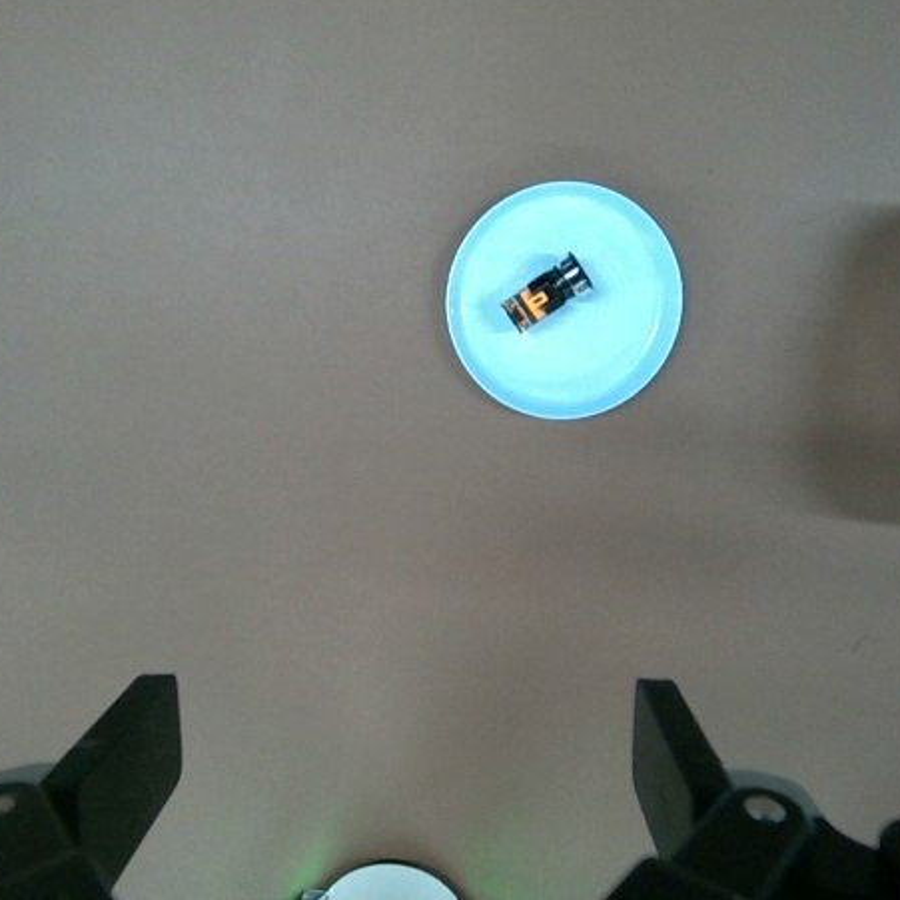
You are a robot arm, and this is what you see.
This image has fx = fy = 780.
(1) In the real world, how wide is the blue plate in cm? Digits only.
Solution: 18.3
